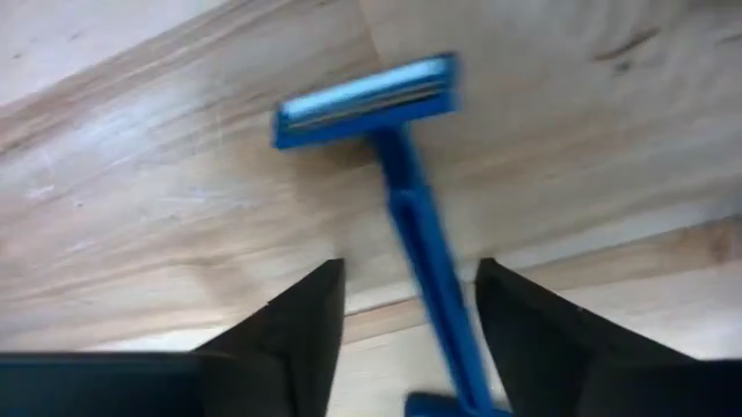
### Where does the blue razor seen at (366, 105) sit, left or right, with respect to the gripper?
left

